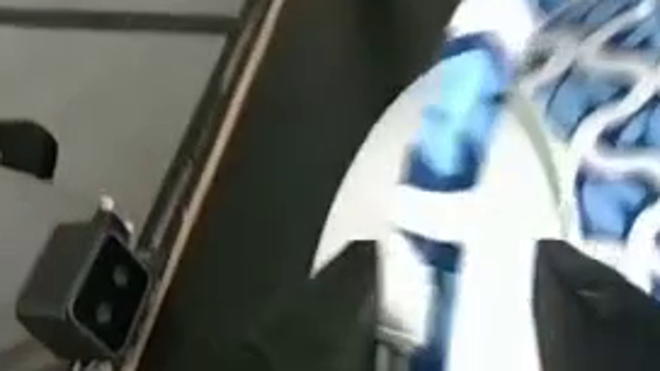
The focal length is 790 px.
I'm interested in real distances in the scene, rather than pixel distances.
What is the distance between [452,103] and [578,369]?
0.140 ft

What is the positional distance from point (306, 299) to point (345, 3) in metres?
0.417

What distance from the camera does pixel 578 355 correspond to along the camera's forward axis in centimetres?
8.4

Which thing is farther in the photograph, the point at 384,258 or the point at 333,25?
the point at 333,25

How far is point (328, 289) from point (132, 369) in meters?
0.293

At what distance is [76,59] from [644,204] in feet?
5.833

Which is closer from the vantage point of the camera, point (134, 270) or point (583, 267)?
point (583, 267)

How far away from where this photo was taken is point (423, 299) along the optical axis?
4.28 inches

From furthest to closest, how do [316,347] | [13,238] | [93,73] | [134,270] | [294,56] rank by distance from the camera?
1. [93,73]
2. [13,238]
3. [294,56]
4. [134,270]
5. [316,347]

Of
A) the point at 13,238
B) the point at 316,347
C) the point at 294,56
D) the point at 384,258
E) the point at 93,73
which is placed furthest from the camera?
the point at 93,73

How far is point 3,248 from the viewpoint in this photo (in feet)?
2.359

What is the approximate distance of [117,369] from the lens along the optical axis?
0.357 metres

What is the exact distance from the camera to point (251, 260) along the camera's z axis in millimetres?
383

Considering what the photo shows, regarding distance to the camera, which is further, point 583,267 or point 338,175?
point 338,175

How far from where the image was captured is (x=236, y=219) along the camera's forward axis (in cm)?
39.9

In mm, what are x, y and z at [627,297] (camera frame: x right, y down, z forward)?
(33, 12, 84)

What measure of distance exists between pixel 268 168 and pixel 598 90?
10.77 inches

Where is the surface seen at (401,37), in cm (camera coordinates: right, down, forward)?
(4.2, -8.6, 45.5)

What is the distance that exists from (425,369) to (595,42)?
7.9cm

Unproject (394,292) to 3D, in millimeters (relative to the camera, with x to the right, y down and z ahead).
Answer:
(9, 15, 109)

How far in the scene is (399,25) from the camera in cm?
46.1

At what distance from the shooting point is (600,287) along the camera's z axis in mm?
87

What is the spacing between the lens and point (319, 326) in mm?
79
